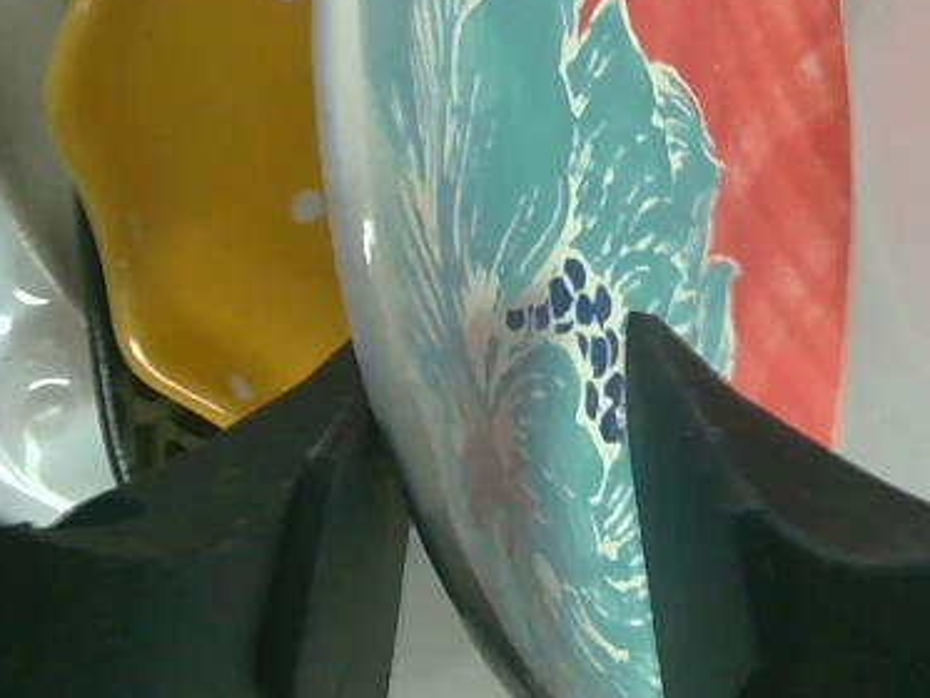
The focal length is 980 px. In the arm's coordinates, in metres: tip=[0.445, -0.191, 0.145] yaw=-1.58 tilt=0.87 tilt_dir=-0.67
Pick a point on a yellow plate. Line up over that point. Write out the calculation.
Yellow plate: pixel (183, 56)
Where the gripper would land: (522, 331)
Error right in the picture ≈ -0.027 m
Error up in the picture ≈ 0.039 m
Picture right, in the arm's axes = (cos(yaw), sin(yaw)) = (cos(-1.58), sin(-1.58)) = (-0.009, -1.000)
Picture up, in the arm's axes = (-sin(yaw), cos(yaw)) = (1.000, -0.009)
Move = error right × picture right + error up × picture up = -0.027 × (-0.009, -1.000) + 0.039 × (1.000, -0.009) = (0.039, 0.027) m
Goal = tip + move = (0.445, -0.191) + (0.039, 0.027) = (0.484, -0.164) m
Length of the move = √(0.039² + 0.027²) = 0.047 m
Lined up already (within 0.02 m)? 0.047 ≥ 0.02, so no
